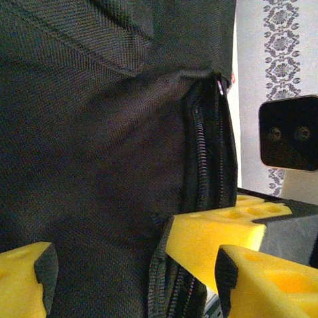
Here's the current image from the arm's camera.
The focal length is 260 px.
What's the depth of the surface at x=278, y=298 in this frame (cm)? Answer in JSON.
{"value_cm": 6.1}

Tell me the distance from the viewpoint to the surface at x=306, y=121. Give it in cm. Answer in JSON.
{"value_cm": 14.9}

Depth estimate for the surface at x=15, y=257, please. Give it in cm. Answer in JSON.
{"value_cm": 7.4}

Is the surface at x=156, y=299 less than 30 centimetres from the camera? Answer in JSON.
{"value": true}

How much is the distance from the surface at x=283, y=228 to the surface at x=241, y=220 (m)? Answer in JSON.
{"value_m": 0.017}

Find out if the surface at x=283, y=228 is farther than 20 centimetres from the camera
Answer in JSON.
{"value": false}

